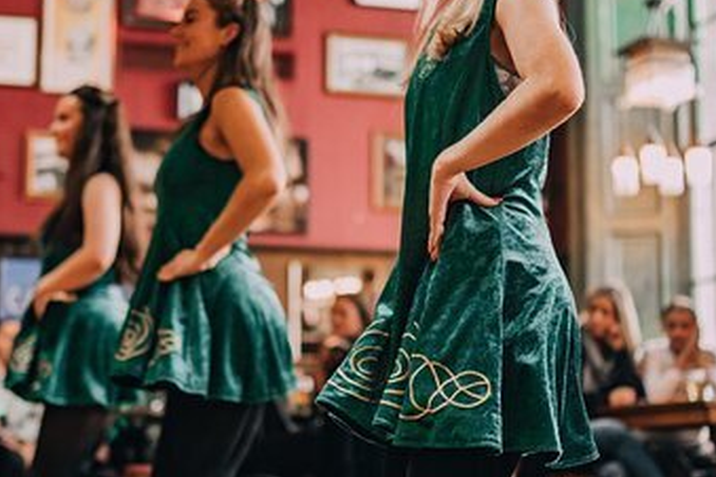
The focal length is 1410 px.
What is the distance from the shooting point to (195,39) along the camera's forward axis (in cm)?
273

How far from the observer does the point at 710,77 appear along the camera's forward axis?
7723 mm

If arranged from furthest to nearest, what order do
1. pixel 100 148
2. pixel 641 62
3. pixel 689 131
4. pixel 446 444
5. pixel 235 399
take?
pixel 689 131, pixel 641 62, pixel 100 148, pixel 235 399, pixel 446 444

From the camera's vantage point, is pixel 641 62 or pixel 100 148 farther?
pixel 641 62

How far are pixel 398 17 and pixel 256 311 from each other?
18.9ft

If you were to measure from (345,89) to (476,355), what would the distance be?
255 inches

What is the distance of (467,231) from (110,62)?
631cm

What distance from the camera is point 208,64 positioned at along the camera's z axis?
275 centimetres

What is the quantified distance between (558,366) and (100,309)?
1.83 metres

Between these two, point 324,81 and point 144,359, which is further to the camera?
point 324,81

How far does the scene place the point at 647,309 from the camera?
7817 mm

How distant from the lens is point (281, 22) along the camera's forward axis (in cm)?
794

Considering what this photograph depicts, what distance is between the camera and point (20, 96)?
7.61 m

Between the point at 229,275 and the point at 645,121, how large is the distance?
556 centimetres

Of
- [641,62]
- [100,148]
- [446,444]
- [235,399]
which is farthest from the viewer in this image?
[641,62]

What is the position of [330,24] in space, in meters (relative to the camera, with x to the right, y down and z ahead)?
(-0.16, -1.22, 8.06)

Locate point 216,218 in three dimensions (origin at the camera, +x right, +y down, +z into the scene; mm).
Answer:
(-267, -38, 2662)

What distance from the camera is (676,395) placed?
17.0 feet

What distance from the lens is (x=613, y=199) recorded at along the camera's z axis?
7831 mm

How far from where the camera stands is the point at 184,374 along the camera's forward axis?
2.49 meters

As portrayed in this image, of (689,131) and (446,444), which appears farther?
(689,131)

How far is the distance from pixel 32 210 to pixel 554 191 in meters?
2.94

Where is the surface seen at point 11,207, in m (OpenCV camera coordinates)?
(-1.85, -0.16, 7.50)
